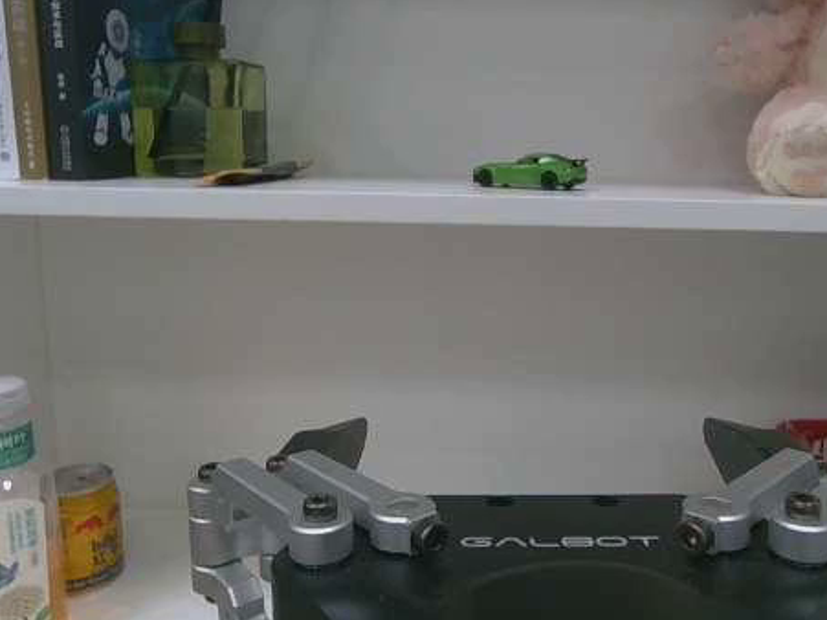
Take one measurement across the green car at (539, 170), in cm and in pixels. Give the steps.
Actual size: about 7.7 cm
Endpoints: (477, 167), (585, 173)
Apparent size = sqrt((585 - 477)^2 + (173 - 167)^2) = 108 px
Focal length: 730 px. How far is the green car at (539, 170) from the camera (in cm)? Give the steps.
Distance = focal length * actual size / apparent size = 730 * 7.7 / 108 = 52.0 cm
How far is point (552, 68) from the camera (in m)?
0.663
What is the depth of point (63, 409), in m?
0.726
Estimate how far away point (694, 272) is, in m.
0.695
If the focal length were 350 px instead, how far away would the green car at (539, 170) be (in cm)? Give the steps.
Distance = focal length * actual size / apparent size = 350 * 7.7 / 108 = 25.0 cm
